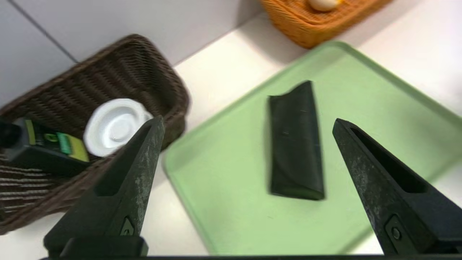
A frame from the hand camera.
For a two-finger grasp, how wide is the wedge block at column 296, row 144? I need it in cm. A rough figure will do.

Around 7 centimetres across.

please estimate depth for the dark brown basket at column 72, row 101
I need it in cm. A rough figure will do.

Approximately 39 centimetres.

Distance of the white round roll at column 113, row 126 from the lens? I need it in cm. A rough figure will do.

Looks like 38 centimetres.

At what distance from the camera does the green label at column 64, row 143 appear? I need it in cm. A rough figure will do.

That's 36 centimetres.

